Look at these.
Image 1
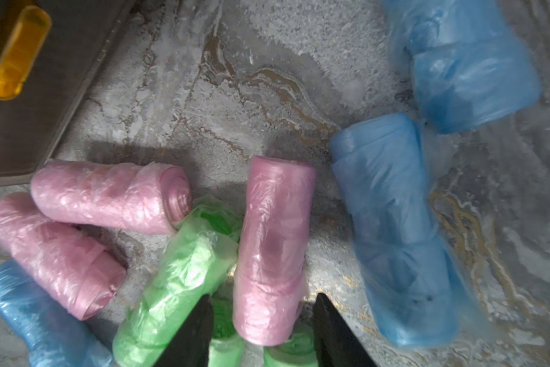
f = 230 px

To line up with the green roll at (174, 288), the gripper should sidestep left.
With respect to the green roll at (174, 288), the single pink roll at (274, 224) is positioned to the right in the frame.
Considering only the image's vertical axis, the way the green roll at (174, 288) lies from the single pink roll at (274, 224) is down.
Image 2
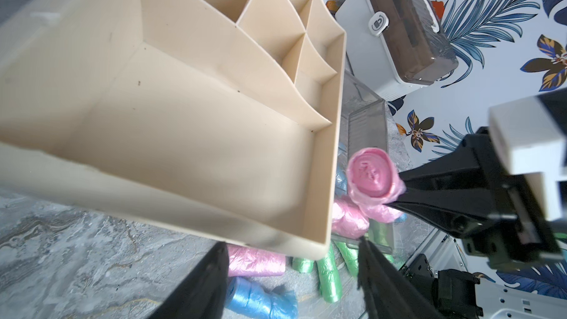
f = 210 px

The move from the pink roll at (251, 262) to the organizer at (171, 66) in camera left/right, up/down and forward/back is 0.4 inches to the left, 8.7 inches up and 7.2 inches back.
